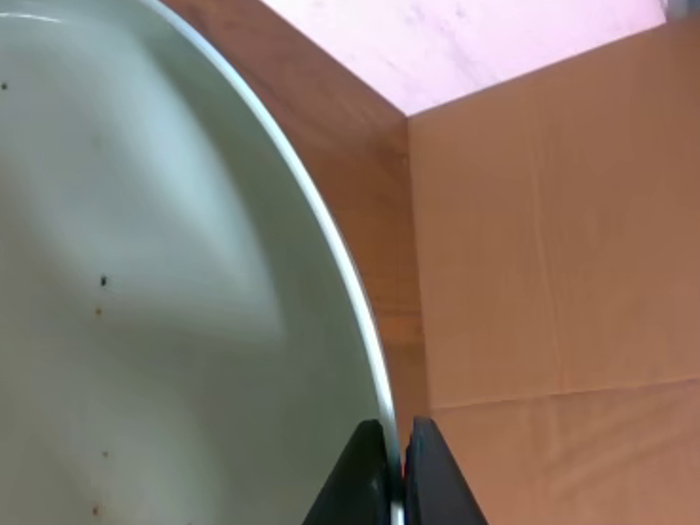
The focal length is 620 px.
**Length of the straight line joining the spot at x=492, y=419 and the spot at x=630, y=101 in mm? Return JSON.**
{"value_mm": 402}

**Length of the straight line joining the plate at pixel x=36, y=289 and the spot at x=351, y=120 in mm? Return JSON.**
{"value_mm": 634}

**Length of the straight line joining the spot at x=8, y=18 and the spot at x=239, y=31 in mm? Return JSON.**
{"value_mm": 514}

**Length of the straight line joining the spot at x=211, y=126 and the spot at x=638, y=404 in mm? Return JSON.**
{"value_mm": 609}

